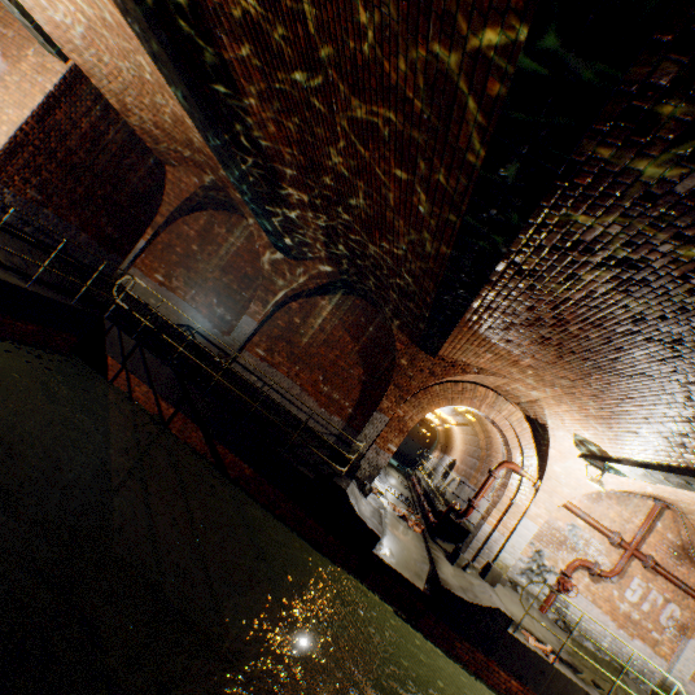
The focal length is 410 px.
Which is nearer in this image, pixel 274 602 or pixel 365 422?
pixel 274 602

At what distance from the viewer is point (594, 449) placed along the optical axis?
946cm

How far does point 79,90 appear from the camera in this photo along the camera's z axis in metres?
9.78

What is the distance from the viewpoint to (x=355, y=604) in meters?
9.48

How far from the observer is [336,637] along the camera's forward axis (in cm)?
939

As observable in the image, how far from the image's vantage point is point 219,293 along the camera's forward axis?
44.2 ft

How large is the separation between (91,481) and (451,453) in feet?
69.3

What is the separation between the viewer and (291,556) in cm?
964

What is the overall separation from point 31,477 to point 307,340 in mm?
7928

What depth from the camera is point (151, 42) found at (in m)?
5.54

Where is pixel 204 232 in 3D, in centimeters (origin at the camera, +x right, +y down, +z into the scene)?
(-468, -373, 1390)

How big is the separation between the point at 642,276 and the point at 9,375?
12206 millimetres

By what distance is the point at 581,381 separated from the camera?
730cm

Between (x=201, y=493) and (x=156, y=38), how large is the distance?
8.88m

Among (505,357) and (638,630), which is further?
(638,630)

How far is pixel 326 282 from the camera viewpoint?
12.6 m

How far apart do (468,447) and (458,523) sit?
8.24 metres

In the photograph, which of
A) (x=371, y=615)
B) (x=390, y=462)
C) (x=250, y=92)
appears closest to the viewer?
(x=250, y=92)

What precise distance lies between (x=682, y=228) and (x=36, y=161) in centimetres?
1226

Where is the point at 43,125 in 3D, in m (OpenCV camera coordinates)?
(-6.70, -4.89, 9.58)

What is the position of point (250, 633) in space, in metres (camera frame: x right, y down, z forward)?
(-2.22, 6.61, 9.42)

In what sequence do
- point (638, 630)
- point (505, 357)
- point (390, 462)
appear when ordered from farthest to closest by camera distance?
1. point (390, 462)
2. point (638, 630)
3. point (505, 357)

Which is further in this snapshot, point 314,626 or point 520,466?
point 520,466
